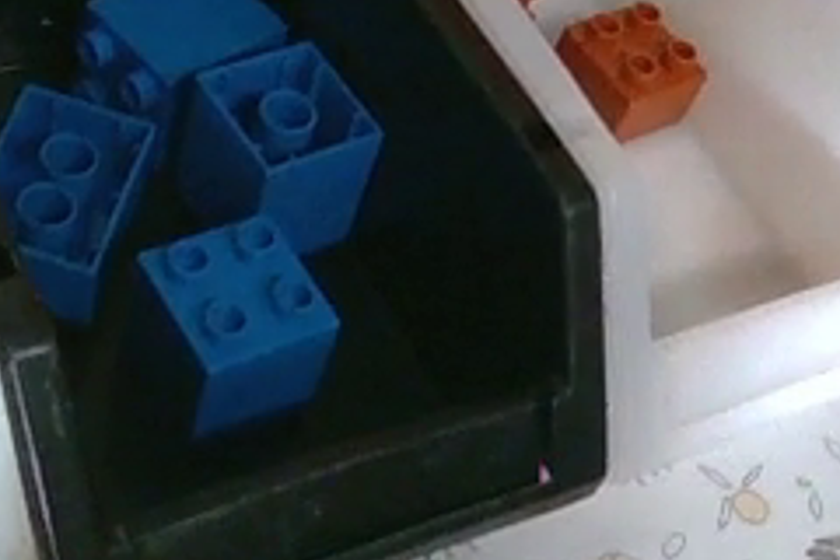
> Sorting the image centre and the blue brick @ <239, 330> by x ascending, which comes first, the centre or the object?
the object
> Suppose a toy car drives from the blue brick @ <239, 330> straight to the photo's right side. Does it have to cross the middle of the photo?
yes
